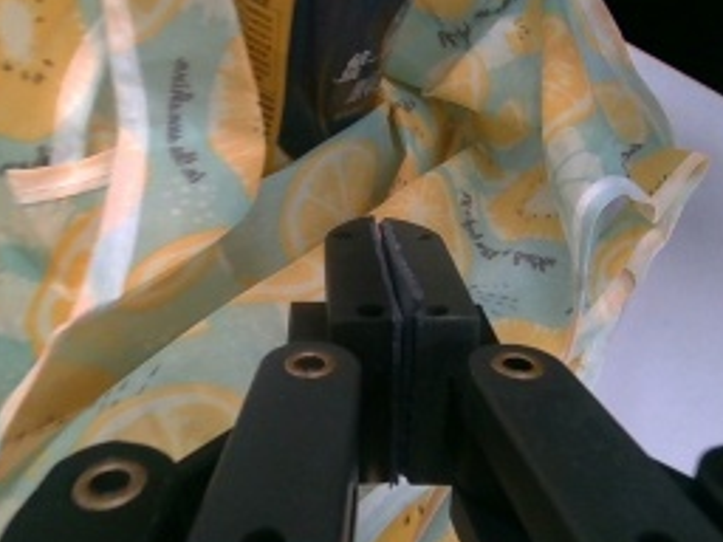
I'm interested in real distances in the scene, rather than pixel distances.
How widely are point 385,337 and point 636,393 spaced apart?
0.19m

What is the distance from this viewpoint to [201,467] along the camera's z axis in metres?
0.07

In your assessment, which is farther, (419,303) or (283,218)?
(283,218)

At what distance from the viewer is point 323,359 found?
7.8cm

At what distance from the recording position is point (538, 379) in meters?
0.07

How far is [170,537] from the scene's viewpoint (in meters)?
0.06

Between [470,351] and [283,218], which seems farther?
[283,218]

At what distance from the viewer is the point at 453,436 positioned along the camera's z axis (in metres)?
0.08

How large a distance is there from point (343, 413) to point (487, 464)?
0.066ft

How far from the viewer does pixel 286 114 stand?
0.18m

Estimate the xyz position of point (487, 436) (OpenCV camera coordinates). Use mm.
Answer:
(14, 19, 69)

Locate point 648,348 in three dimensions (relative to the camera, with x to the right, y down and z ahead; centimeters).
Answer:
(11.5, 3.1, 25.0)

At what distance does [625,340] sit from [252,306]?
6.72 inches

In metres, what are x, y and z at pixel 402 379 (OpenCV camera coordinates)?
(0.006, 0.016, 0.088)

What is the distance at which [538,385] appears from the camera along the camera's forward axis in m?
0.07

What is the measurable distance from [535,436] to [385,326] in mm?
27

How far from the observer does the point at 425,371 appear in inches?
3.32

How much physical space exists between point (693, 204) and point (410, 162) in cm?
17.2

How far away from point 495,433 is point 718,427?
0.21 metres

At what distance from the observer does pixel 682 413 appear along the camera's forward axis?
0.780 feet

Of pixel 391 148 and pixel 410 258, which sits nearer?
pixel 410 258

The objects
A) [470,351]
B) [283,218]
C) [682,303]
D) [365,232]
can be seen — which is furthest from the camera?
[682,303]

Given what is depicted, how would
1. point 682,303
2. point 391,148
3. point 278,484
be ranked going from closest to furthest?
point 278,484
point 391,148
point 682,303
